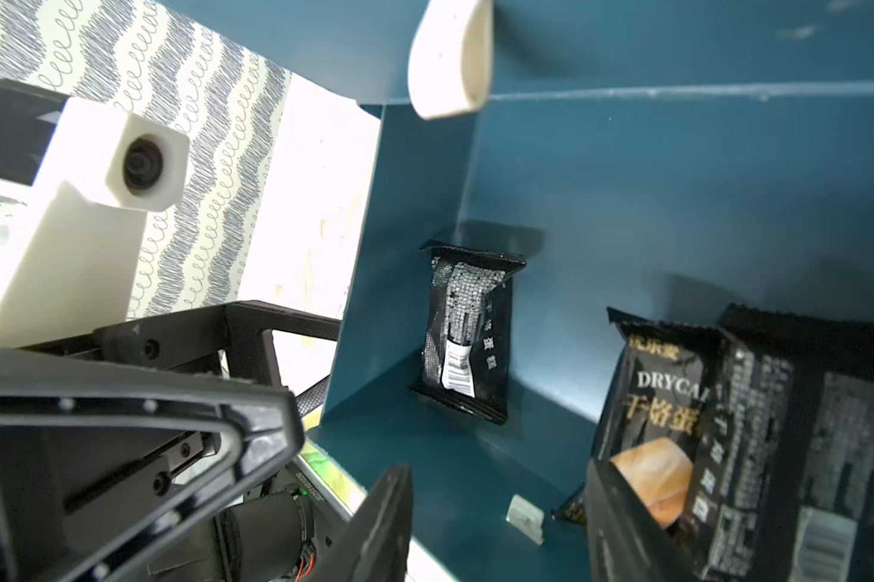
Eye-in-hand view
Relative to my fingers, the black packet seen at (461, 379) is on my left.
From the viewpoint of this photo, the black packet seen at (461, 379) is 7.3 in away.
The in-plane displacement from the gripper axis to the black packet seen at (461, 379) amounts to 0.6 in left and 1.7 in down.
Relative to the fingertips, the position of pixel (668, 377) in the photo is higher.
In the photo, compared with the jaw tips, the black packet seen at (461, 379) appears higher.
